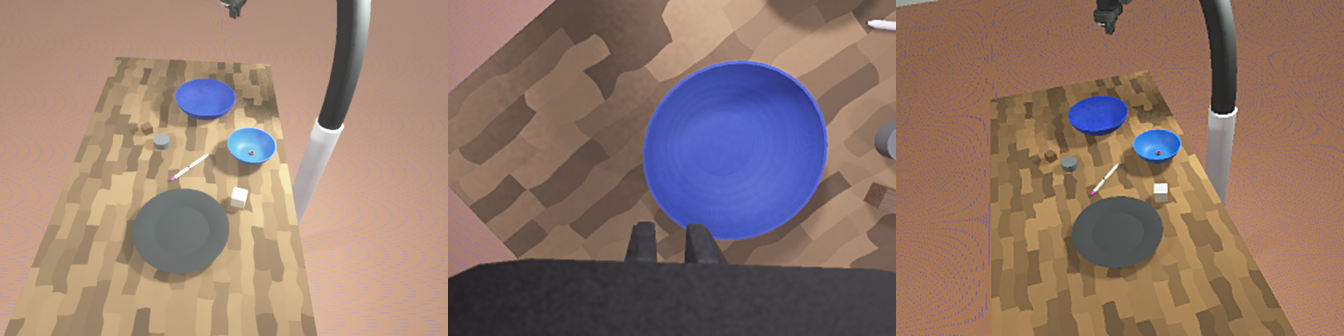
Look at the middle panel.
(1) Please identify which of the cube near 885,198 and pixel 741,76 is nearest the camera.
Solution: Pixel 741,76
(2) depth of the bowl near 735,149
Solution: 0.407 m
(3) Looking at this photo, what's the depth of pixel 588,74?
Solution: 0.367 m
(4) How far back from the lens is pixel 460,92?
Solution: 0.357 m
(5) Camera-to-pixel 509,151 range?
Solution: 0.383 m
